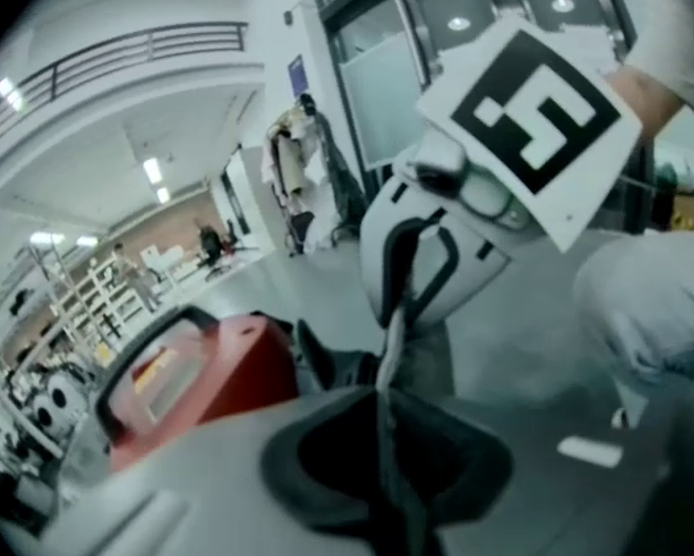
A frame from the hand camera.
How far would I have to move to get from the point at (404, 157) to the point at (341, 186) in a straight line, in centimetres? ~169.1 cm
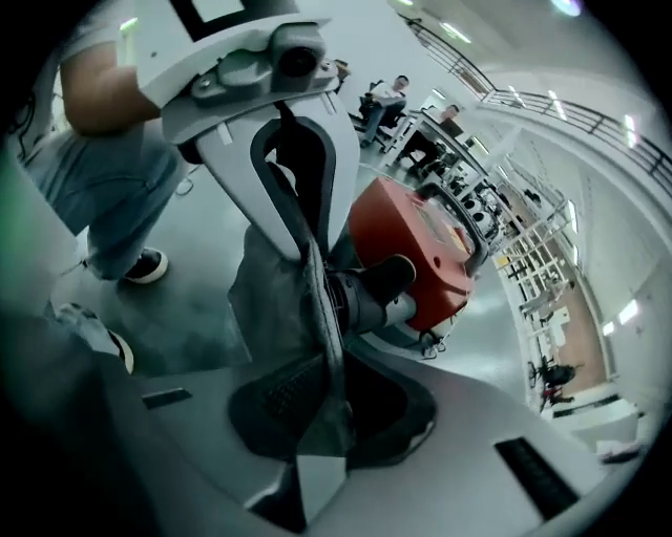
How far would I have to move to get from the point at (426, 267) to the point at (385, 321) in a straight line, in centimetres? ~6.3 cm
